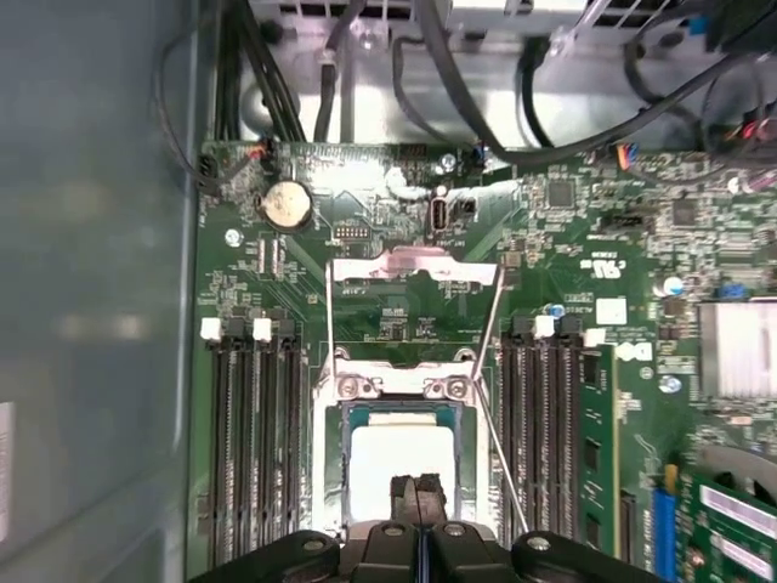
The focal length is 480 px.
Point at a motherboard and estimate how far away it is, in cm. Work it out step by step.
Location: (562, 298)
Edge pixels: (193, 360), (768, 362)
Size in the image = √((768 - 193)² + (362 - 360)²) = 575 px
Physical size ≈ 25.0 cm
Depth = focal length · physical size / size in the image = 480 · 25.0 / 575 = 20.9 cm
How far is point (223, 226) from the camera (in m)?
0.21
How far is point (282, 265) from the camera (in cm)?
21.2
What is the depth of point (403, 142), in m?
0.23
